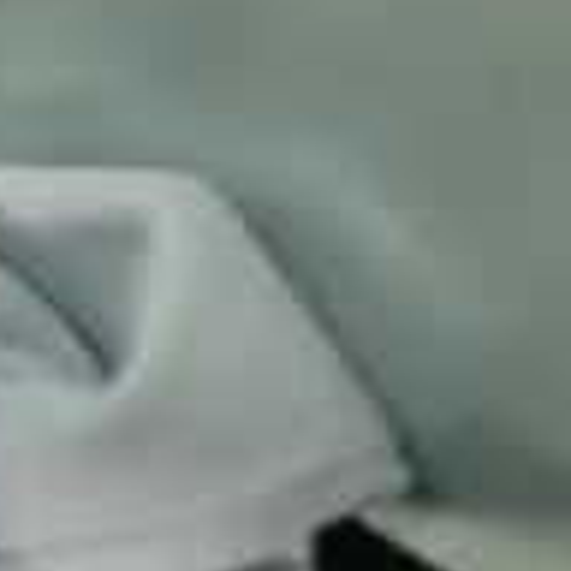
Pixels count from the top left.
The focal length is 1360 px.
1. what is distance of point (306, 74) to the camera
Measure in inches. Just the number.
6.0
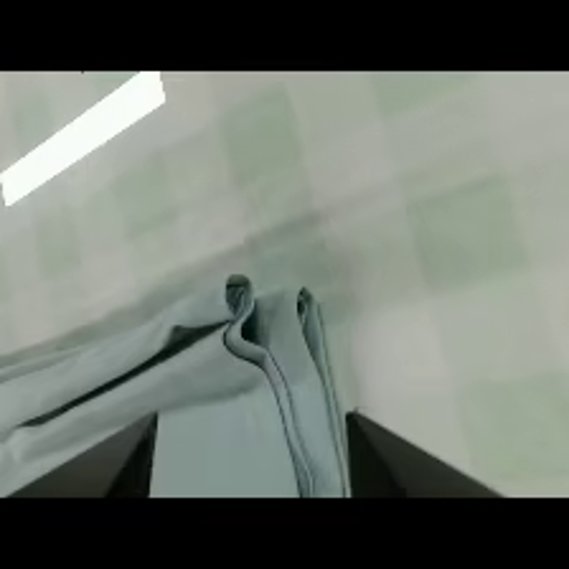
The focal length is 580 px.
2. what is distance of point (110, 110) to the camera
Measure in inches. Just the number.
13.2
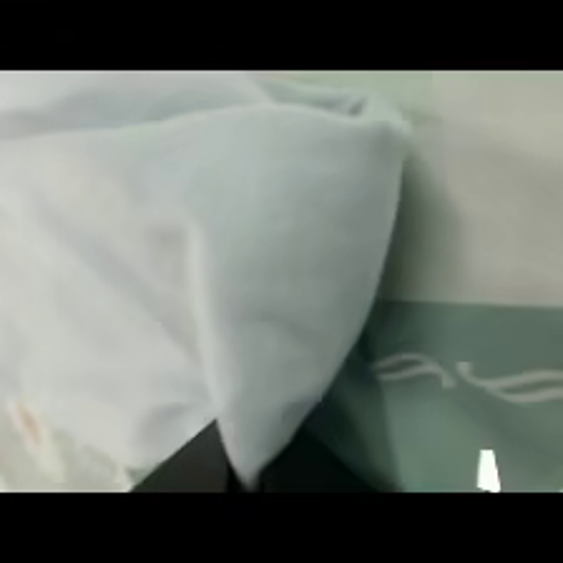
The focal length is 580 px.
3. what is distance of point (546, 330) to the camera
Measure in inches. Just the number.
4.9
